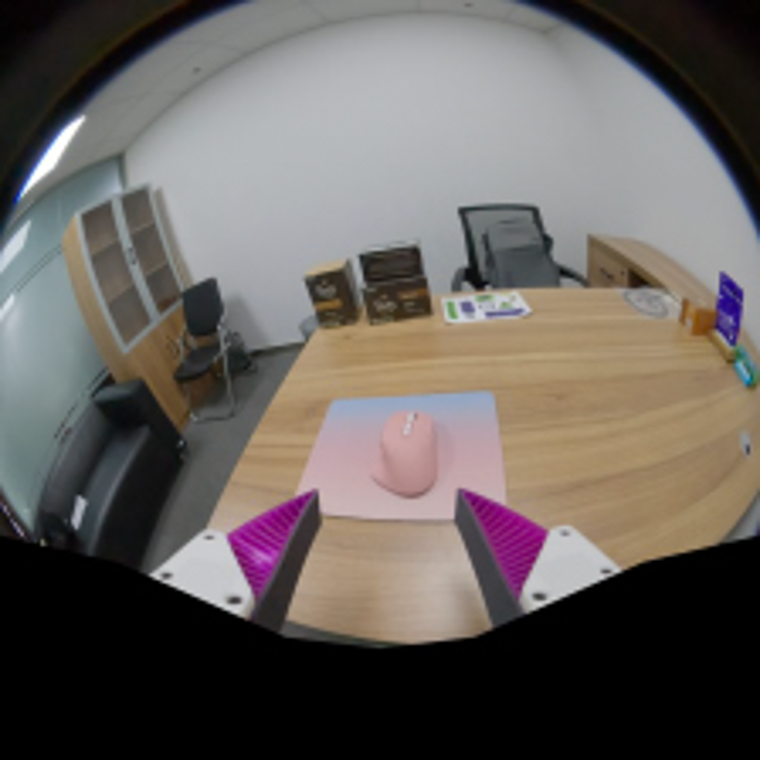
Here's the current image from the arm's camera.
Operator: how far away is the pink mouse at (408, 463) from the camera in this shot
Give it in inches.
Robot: 12.7in
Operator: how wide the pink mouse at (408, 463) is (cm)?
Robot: 6.2cm
